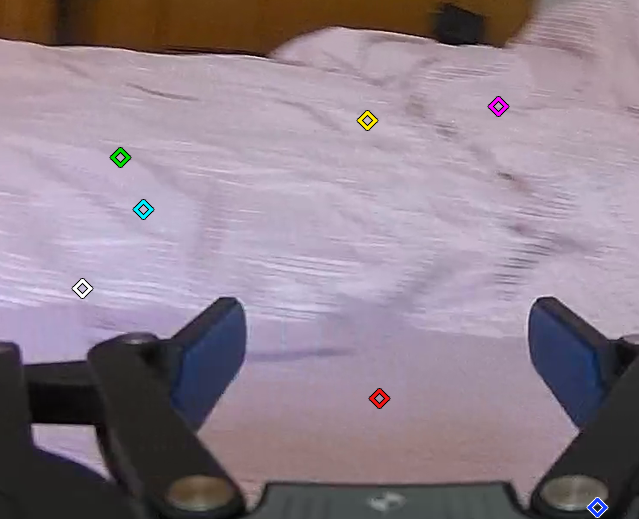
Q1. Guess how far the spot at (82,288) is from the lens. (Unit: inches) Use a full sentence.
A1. Measured from the camera, the spot at (82,288) is 15.7 in away.

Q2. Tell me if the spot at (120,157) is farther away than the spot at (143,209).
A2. Yes

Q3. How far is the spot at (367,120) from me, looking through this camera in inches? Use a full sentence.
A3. The distance between the lens and the spot at (367,120) is 35.9 in.

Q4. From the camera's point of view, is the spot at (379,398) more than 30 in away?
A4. No

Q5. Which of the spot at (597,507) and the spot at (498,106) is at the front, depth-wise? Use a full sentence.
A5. When the spot at (597,507) and the spot at (498,106) are compared by distance to the camera, the closer is the spot at (597,507).

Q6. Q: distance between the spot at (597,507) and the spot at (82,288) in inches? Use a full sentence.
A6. Between the spot at (597,507) and the spot at (82,288), the distance is 15.1 in.

